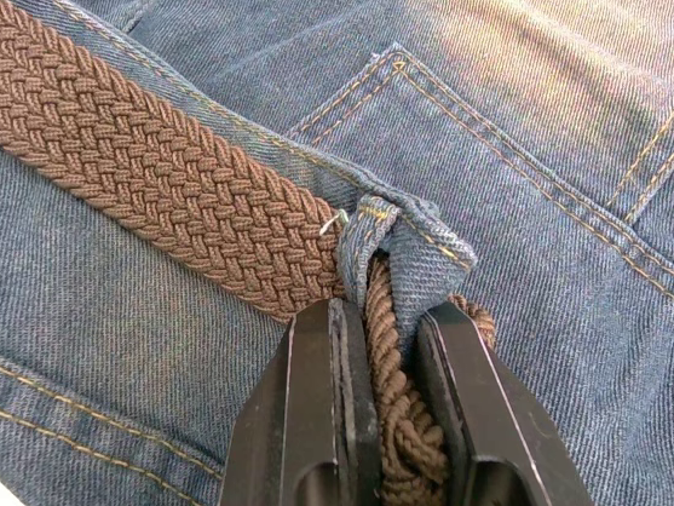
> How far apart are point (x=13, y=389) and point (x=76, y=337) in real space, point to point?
0.016m
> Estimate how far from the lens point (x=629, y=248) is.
0.115m
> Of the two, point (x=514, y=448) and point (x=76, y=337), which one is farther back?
point (x=76, y=337)
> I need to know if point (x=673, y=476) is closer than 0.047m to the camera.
no
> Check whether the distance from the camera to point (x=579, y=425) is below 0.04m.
no
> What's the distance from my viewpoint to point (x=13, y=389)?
0.100m
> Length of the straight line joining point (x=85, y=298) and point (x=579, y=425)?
0.113m
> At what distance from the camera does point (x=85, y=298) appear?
0.110m
